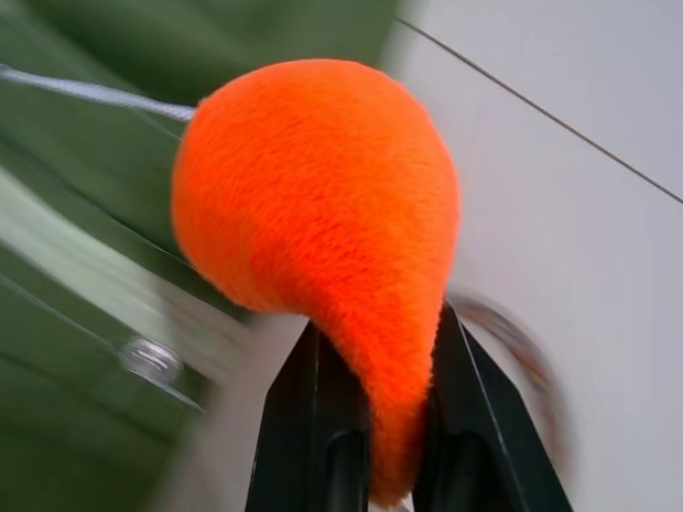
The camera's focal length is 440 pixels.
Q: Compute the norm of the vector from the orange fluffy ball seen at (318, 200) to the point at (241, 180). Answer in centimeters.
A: 1.5
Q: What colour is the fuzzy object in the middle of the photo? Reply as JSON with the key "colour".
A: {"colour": "orange"}
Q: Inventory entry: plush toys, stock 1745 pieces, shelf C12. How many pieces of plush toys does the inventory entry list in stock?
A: The entry lists 1745 pieces in stock.
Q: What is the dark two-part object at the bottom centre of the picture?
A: It is a pair of gripper jaws.
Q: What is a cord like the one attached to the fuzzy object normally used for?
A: Tying or hanging things
